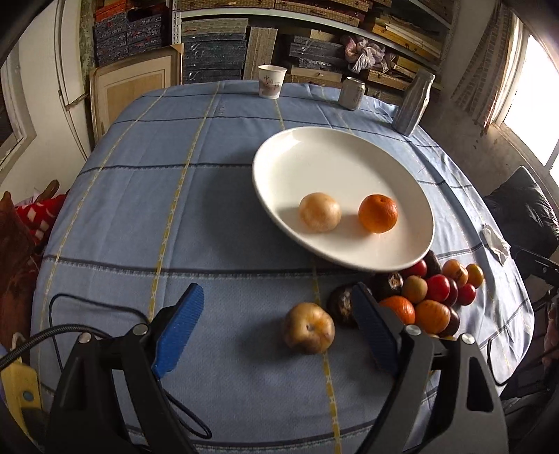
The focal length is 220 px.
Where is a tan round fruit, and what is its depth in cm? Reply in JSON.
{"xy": [319, 210], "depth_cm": 21.6}
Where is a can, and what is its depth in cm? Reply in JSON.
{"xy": [352, 92], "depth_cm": 46.9}
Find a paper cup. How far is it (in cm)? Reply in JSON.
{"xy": [270, 76], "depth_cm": 42.5}
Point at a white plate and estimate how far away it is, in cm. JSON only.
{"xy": [297, 163], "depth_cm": 30.1}
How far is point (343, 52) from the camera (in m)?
0.986
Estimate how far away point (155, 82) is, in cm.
88.2
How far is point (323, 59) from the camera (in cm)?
102.7
